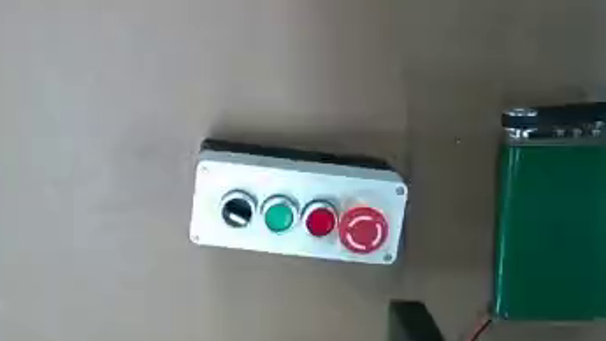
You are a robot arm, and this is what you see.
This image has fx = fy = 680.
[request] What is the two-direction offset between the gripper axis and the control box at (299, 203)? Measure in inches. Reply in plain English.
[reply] The sideways and vertical offset from the gripper's axis to the control box at (299, 203) is 2.2 in to the right and 3.5 in down.
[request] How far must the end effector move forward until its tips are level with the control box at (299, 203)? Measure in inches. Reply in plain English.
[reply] The control box at (299, 203) lies ahead of the gripper tips, along the gripper axis, by 15.0 in.
